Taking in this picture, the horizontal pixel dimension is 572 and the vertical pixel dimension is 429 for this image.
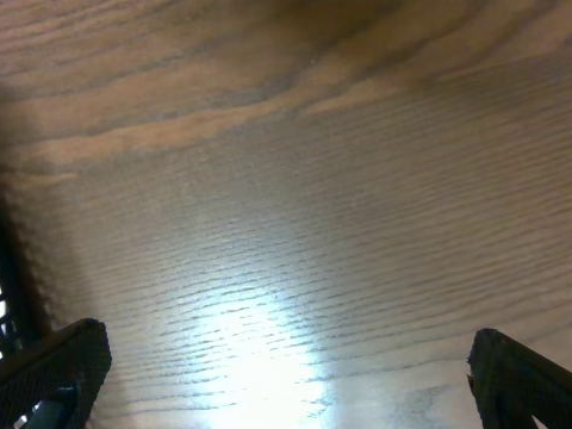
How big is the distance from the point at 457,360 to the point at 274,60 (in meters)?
0.208

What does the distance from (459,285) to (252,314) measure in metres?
0.126

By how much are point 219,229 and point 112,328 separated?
0.097 m

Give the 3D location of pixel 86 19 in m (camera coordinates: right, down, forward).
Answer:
(-0.113, -0.110, 0.216)

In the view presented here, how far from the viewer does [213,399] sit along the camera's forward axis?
9.90 inches

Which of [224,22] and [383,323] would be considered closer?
[224,22]

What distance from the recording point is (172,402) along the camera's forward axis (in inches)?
9.99

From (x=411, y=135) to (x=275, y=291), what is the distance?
0.121m

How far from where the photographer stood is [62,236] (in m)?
0.239

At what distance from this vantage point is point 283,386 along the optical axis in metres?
0.247

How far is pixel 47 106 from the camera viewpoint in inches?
8.89

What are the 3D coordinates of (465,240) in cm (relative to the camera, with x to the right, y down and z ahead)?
(10.4, 1.5, 22.3)

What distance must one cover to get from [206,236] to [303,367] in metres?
0.102

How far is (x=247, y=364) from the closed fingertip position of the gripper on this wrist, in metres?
0.164

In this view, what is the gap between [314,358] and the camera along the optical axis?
0.794ft

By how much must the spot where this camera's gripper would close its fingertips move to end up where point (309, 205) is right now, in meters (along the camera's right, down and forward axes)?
(0.014, -0.040, 0.131)

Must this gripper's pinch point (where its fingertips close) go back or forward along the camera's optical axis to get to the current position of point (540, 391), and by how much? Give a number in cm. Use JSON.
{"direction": "back", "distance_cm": 2.4}

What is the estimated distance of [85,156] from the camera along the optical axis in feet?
0.753

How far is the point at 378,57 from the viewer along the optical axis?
209 mm

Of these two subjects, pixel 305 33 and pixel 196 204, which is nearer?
pixel 305 33

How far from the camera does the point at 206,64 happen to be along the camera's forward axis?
0.708ft

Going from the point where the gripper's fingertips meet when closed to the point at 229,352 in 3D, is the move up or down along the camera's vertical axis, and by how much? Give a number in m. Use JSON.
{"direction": "down", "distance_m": 0.053}

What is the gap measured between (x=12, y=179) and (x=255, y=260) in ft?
0.516

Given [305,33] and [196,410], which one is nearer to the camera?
[305,33]

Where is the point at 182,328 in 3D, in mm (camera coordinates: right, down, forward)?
(-65, 72, 244)
